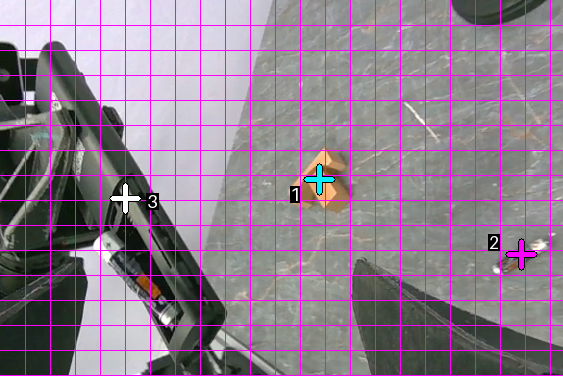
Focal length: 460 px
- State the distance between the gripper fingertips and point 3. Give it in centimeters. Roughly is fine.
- Approximately 4 cm.
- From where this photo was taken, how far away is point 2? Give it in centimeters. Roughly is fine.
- Approximately 35 cm.
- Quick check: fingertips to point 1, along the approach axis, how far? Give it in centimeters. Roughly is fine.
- Approximately 30 cm.
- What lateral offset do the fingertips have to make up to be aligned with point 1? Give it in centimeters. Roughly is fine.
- 12 cm right.
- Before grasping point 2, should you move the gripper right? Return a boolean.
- True
